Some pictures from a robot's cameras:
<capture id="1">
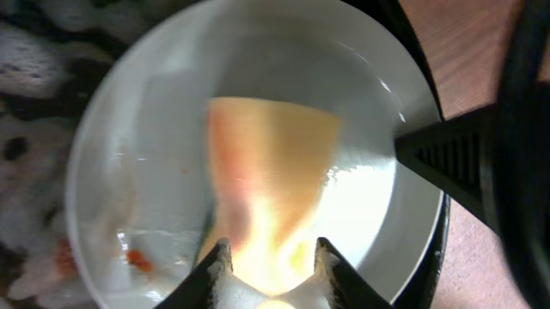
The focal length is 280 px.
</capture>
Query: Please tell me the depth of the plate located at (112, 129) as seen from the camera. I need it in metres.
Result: 0.121
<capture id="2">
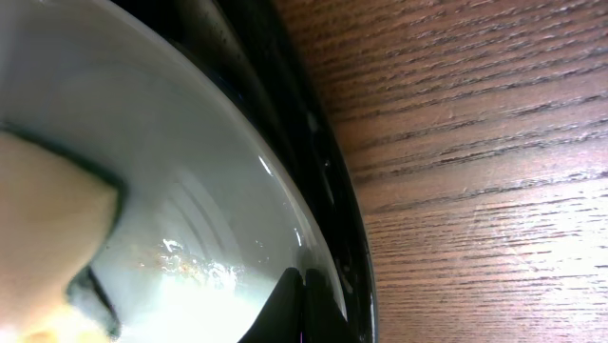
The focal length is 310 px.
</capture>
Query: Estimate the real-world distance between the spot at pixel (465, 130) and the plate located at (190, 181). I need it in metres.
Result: 0.079
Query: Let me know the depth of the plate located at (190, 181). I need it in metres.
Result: 0.097
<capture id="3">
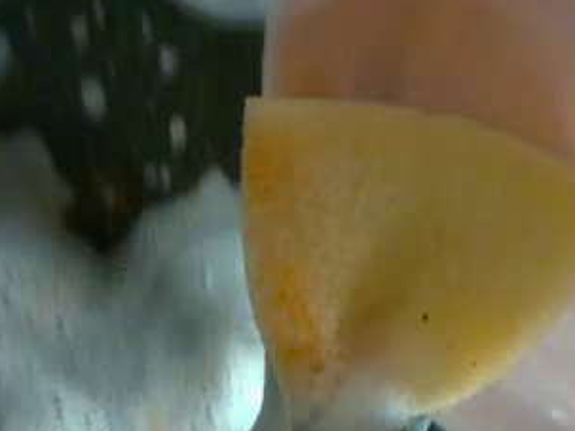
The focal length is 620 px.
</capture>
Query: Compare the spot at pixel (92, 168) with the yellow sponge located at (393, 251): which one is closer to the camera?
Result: yellow sponge located at (393, 251)
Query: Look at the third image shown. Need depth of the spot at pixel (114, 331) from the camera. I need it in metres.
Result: 0.163
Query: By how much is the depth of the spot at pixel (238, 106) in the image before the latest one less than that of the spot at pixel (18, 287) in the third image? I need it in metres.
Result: 0.069
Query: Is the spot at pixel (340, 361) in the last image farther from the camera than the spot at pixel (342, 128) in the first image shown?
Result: No.
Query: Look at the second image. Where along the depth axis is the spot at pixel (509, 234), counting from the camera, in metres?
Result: 0.084
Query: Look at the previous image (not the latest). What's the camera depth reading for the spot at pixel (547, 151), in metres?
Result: 0.073
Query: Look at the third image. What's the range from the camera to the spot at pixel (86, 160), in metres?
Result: 0.160
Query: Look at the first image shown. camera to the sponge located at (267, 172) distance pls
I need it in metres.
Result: 0.143
